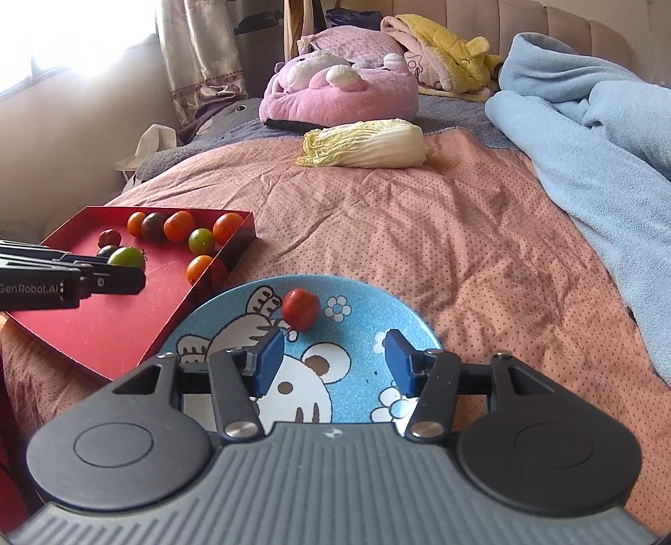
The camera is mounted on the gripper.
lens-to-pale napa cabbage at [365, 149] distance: 45.2 cm.
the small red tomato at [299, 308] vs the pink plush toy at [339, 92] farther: The pink plush toy.
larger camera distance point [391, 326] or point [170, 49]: Point [170, 49].
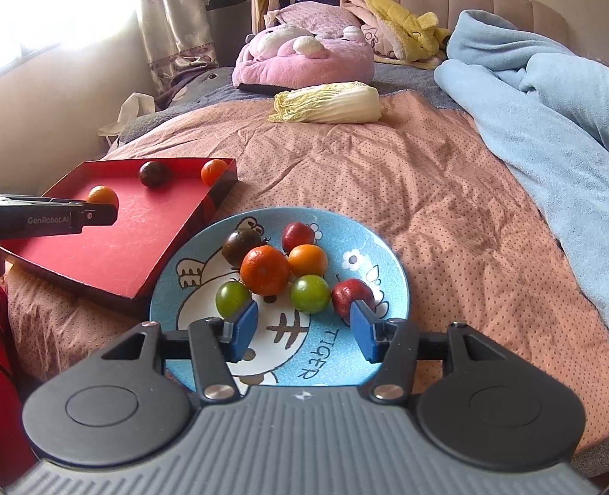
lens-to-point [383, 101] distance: 52.0 cm.
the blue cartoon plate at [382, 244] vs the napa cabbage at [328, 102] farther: The napa cabbage.
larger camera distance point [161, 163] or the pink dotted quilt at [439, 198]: Point [161, 163].
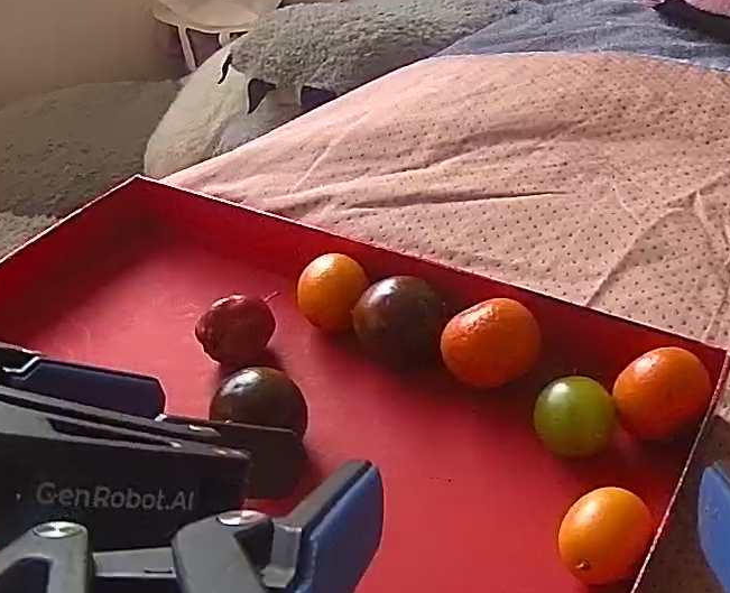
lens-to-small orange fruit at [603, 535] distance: 24.9 cm.
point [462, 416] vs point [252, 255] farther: Point [252, 255].
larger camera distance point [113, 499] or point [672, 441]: Point [672, 441].
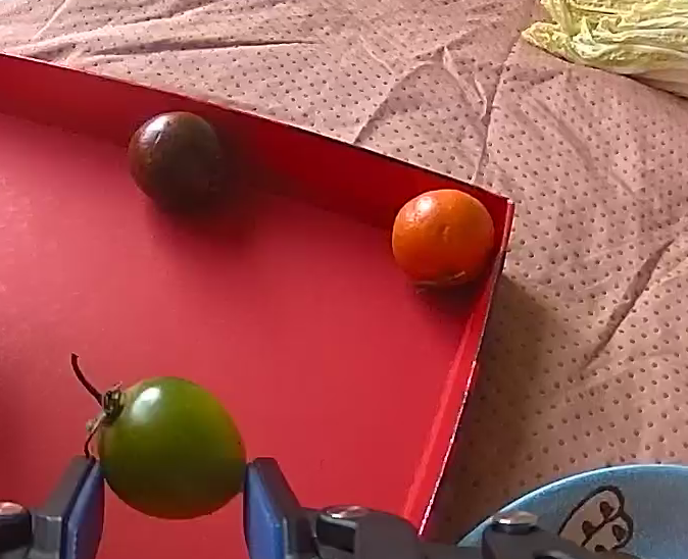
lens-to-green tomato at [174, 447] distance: 13.1 cm.
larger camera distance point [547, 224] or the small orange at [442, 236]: Point [547, 224].
